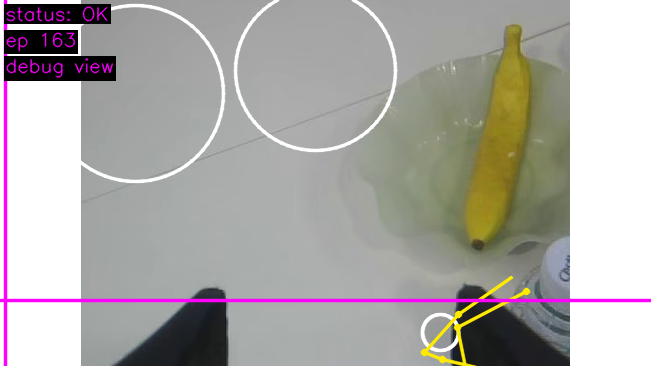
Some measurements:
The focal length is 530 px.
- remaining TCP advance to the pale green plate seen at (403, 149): 39.6 cm
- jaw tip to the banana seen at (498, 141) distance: 39.6 cm
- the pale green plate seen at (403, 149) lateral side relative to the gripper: right
